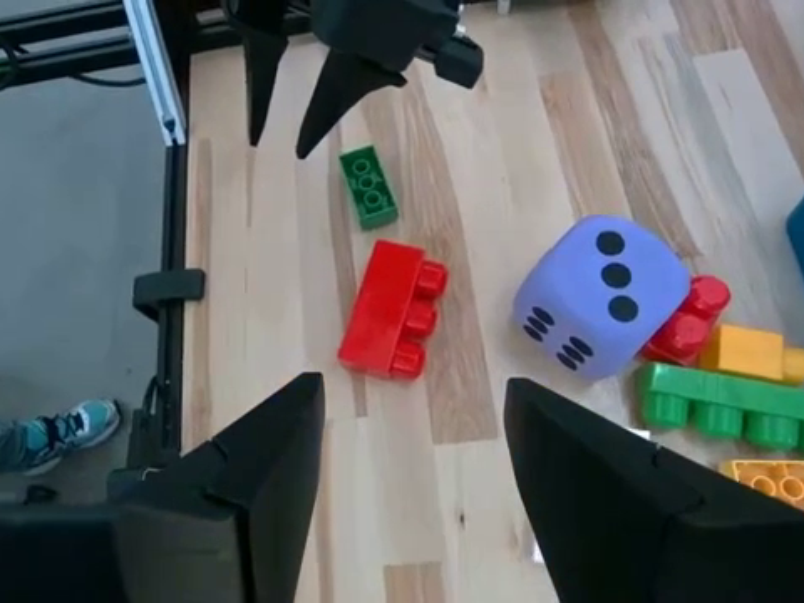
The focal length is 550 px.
Find the true width of the purple dice at <607, 285>.
approx. 10.1 centimeters
Checking: how far is the purple dice at <607, 285> from the green brick at <360, 168>?
approx. 21.6 centimeters
